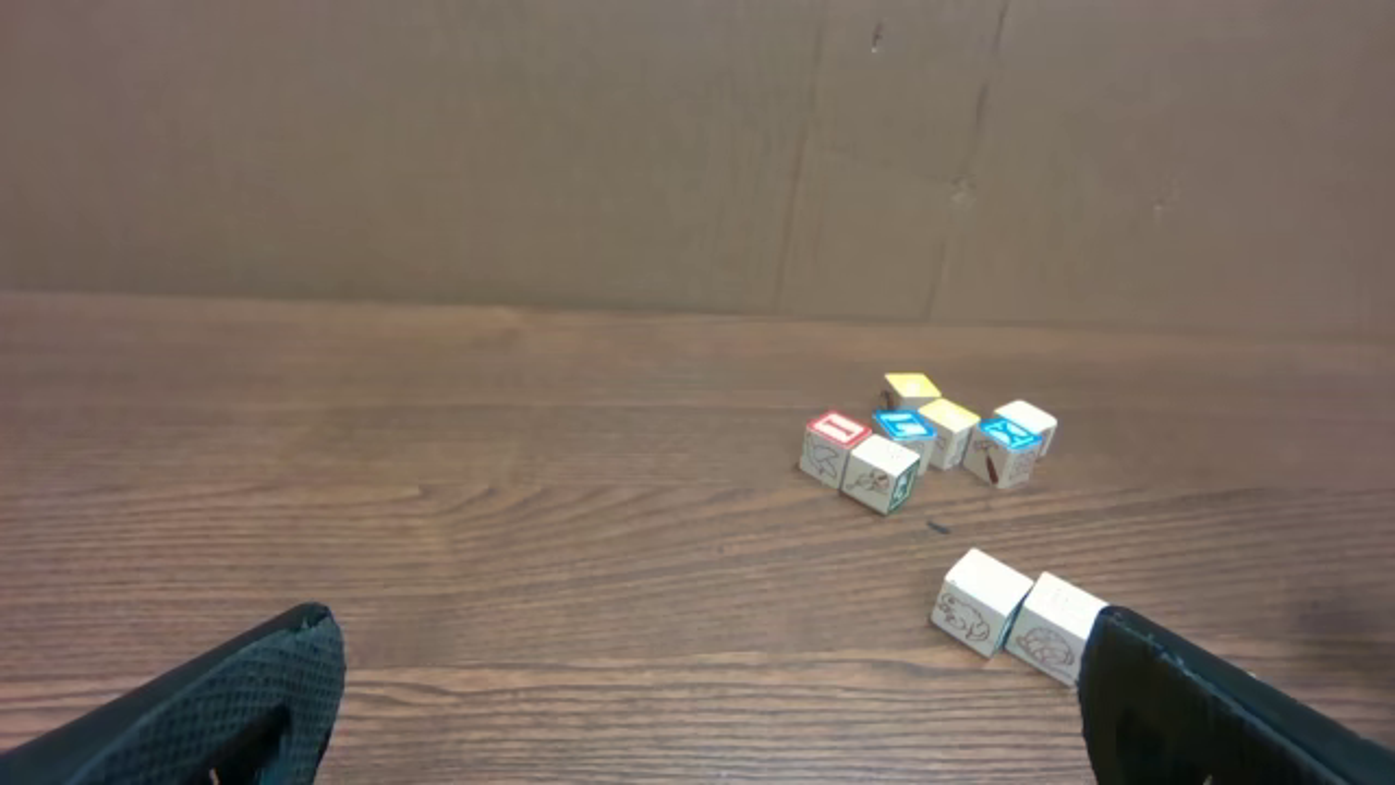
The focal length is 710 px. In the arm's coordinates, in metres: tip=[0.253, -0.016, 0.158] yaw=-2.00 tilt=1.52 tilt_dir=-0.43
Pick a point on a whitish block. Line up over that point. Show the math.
Whitish block: pixel (986, 587)
Going straight down, the gripper lands: below the picture
Offset right in the picture ≈ 0.143 m
Offset up in the picture ≈ 0.166 m
Picture right, in the arm's axes = (cos(yaw), sin(yaw)) = (cos(-2.00), sin(-2.00)) = (-0.416, -0.909)
Picture up, in the arm's axes = (-sin(yaw), cos(yaw)) = (0.909, -0.416)
Move = offset right × picture right + offset up × picture up = 0.143 × (-0.416, -0.909) + 0.166 × (0.909, -0.416) = (0.091, -0.199) m
Goal = tip + move = (0.253, -0.016) + (0.091, -0.199) = (0.344, -0.215) m
Distance to move = √(0.091² + (-0.199)²) = 0.219 m
Already lined up (within 0.02 m)? 0.219 ≥ 0.02, so no
